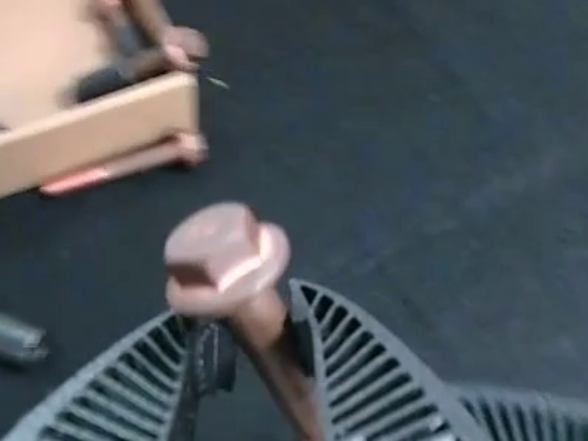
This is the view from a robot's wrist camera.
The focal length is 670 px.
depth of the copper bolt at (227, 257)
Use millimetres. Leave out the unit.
109
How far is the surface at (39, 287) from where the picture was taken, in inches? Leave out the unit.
12.2
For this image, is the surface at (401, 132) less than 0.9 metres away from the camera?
Yes.
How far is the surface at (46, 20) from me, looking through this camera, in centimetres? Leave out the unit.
39.2
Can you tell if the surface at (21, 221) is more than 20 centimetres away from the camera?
Yes.
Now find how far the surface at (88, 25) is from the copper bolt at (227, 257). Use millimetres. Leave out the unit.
328
